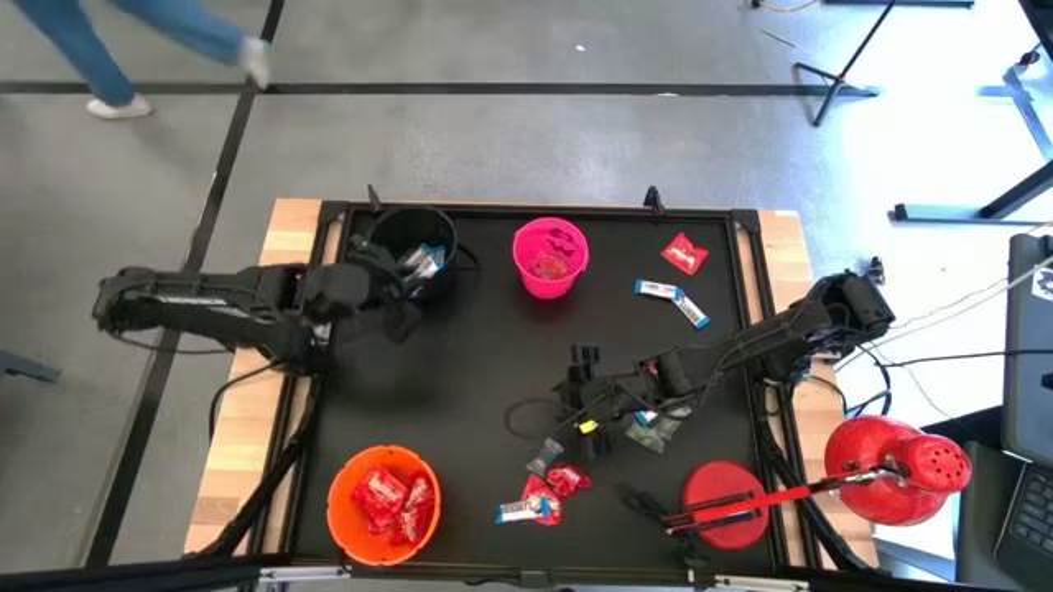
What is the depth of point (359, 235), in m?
0.850
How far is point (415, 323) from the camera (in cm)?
80.4
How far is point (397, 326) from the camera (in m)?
0.810
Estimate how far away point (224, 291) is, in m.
0.720
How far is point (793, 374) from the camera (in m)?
0.894
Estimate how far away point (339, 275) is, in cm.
70.4
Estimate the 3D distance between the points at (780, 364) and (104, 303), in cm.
105.8
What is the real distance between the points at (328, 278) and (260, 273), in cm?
11.1
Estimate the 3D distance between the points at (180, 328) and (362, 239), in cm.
31.9
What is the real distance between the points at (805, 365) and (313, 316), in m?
0.796
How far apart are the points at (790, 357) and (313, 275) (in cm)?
75.8
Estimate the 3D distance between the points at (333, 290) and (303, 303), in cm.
5.9
